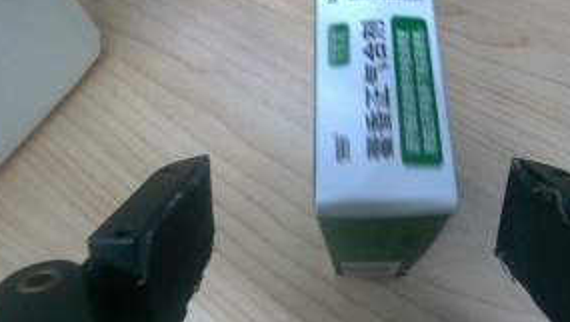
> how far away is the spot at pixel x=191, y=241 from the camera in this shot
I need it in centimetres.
The scene depth at the spot at pixel x=191, y=241 is 8.8 cm.
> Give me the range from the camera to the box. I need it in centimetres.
The box lies at roughly 9.2 cm from the camera.
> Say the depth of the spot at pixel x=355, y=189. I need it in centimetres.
Looking through the camera, the spot at pixel x=355, y=189 is about 8.4 cm away.
